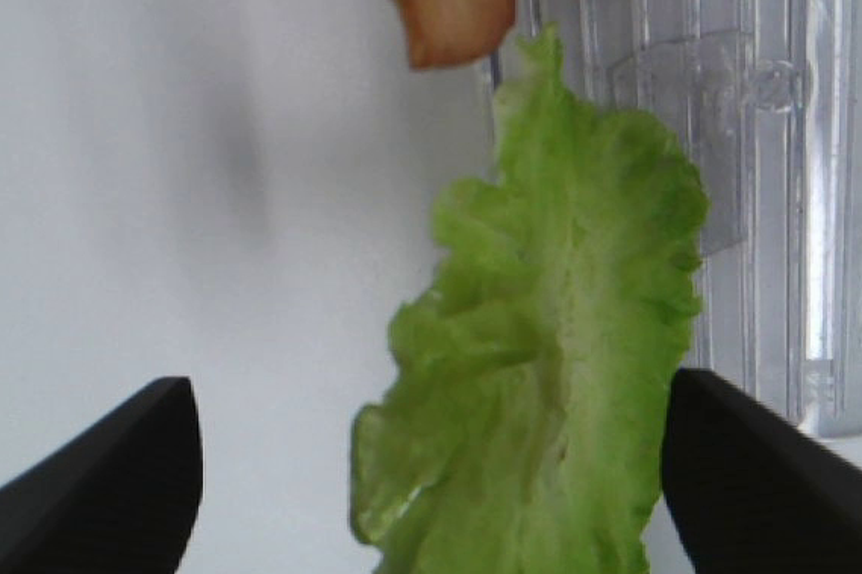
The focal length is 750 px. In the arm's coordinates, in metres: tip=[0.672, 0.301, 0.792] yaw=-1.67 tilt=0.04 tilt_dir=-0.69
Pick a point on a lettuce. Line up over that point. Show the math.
Lettuce: pixel (505, 461)
Spot straight below the gripper: (430, 426)
Gap right in the image ≈ 0.011 m
Gap up in the image ≈ -0.003 m
Image right, in the arm's axes = (cos(yaw), sin(yaw)) = (cos(-1.67), sin(-1.67)) = (-0.099, -0.995)
Image up, in the arm's axes = (-sin(yaw), cos(yaw)) = (0.995, -0.099)
Move = gap right × image right + gap up × image up = 0.011 × (-0.099, -0.995) + (-0.003) × (0.995, -0.099) = (-0.004, -0.011) m
New position = tip + move = (0.672, 0.301) + (-0.004, -0.011) = (0.668, 0.290) m
Length of the move = √((-0.004)² + (-0.011)²) = 0.012 m
Lined up before the move (within 0.02 m)? 0.012 < 0.02, so yes
